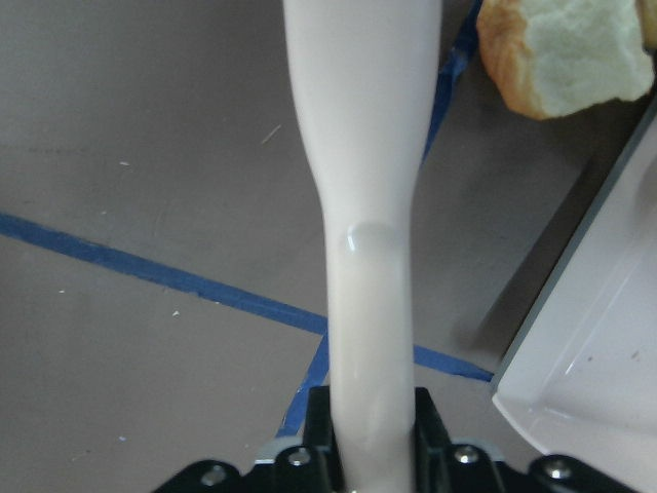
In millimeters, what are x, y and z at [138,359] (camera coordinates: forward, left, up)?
(231, 94, -54)

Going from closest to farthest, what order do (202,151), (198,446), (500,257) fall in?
1. (202,151)
2. (500,257)
3. (198,446)

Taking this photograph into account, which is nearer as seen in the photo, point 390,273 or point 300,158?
point 390,273

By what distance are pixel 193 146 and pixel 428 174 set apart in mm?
101

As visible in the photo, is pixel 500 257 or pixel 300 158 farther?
pixel 500 257

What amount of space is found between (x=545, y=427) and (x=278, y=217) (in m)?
0.17

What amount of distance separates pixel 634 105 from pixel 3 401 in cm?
32.5

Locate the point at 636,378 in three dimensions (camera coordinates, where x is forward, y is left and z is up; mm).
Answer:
(251, -162, -69)

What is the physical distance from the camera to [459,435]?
0.26 metres

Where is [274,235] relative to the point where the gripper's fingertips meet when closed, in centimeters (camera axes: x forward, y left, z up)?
(5.5, 3.8, 6.3)

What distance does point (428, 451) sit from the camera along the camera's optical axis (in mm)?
120

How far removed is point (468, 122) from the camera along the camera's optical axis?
0.667 feet

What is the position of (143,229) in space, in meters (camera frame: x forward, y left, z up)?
(0.209, 0.083, 0.008)

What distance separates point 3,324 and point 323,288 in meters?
0.15

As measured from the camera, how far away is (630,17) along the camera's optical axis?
160mm

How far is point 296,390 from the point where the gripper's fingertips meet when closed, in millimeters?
91

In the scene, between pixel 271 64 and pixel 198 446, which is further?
pixel 198 446

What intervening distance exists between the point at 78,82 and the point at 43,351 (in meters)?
0.13

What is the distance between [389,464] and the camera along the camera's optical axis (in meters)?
0.13

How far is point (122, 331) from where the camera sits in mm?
225

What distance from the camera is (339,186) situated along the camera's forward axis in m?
0.12

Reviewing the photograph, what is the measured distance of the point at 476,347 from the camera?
0.798 ft

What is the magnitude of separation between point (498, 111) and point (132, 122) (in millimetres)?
152

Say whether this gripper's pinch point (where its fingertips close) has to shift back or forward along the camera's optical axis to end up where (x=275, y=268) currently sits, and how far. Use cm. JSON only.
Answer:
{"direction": "forward", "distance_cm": 6.0}

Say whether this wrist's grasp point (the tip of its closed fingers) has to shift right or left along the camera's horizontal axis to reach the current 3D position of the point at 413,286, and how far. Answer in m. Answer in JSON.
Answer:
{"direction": "right", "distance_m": 0.027}

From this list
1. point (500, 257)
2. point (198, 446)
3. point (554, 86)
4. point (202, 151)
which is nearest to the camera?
point (554, 86)

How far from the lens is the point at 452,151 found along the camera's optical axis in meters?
0.21
